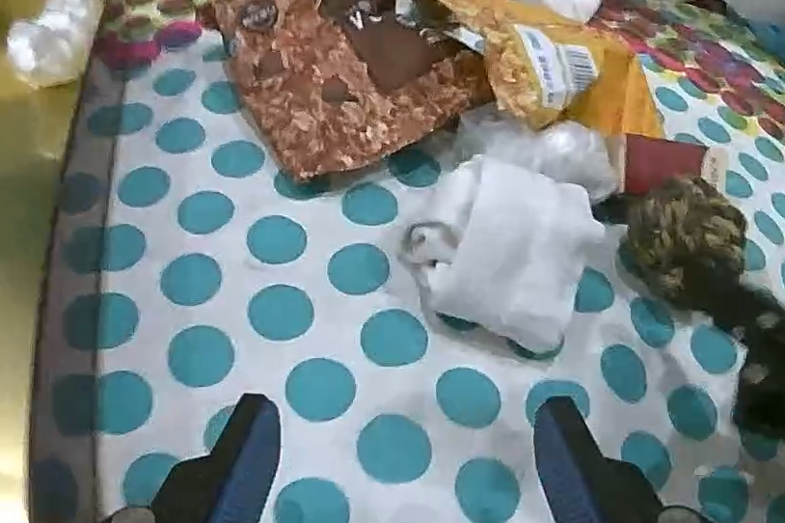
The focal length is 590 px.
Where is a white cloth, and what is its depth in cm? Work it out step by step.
Position in the image: (502, 240)
Endpoints: (421, 214), (580, 279)
Size in pixels = sqrt((580 - 421)^2 + (279 - 214)^2) = 172 px
Real size: about 6.2 cm
Distance = focal length * real size / size in pixels = 590 * 6.2 / 172 = 21.3 cm
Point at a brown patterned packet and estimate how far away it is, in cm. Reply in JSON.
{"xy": [315, 101], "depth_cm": 25.8}
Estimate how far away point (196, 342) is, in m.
0.21
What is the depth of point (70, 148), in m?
0.18
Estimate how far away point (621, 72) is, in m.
0.29
